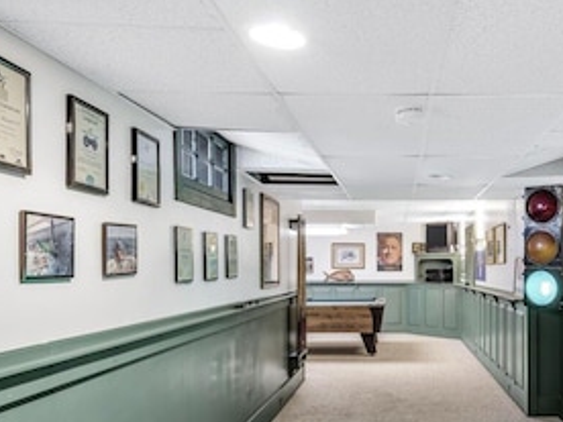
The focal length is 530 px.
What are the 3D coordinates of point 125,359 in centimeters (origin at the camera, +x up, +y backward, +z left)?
(-67, -249, 65)

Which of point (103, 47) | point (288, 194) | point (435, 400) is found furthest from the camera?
point (288, 194)

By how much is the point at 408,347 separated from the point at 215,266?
5782 millimetres

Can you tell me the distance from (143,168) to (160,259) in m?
0.51

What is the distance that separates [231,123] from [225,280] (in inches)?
56.6

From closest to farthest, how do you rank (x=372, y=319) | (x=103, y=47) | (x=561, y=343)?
(x=103, y=47) → (x=561, y=343) → (x=372, y=319)

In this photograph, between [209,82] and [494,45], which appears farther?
[209,82]

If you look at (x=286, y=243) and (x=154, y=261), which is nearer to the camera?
(x=154, y=261)

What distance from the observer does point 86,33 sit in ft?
6.99

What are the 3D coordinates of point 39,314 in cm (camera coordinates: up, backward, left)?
(-40, -218, 84)

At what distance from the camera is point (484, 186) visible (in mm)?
5207

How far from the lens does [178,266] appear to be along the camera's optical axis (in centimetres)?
333

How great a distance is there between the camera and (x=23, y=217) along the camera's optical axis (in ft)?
7.04

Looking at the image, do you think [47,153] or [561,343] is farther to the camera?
[561,343]

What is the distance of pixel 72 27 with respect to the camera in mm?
2089

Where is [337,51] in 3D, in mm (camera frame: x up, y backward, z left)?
(595, -2077, -235)

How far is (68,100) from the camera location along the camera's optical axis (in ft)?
8.02

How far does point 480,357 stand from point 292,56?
6.35m

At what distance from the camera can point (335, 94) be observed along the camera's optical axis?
259cm

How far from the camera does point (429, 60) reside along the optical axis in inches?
81.6

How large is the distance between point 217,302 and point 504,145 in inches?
91.4

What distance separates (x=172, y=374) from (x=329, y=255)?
9257 mm

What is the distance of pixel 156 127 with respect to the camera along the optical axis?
322 centimetres
